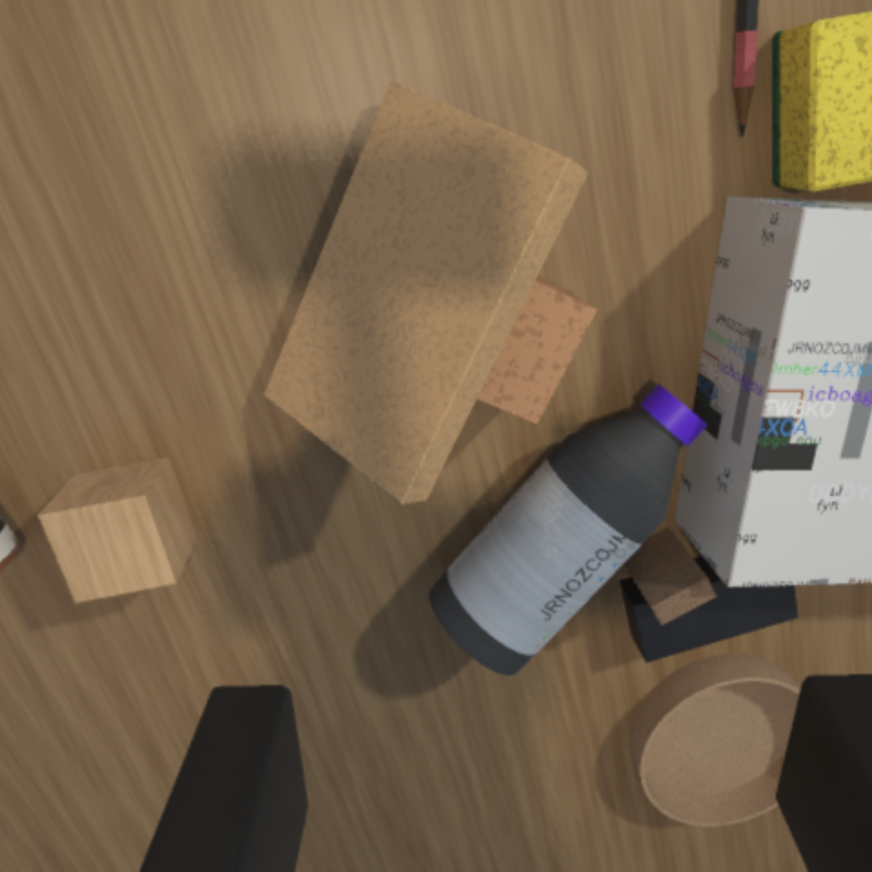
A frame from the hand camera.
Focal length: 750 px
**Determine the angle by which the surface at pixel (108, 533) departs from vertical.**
90 degrees

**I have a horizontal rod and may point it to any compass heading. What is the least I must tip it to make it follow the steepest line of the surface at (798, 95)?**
90 degrees

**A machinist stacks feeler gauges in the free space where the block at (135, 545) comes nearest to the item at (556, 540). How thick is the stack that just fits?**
11.9 centimeters

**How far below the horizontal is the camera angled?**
68 degrees

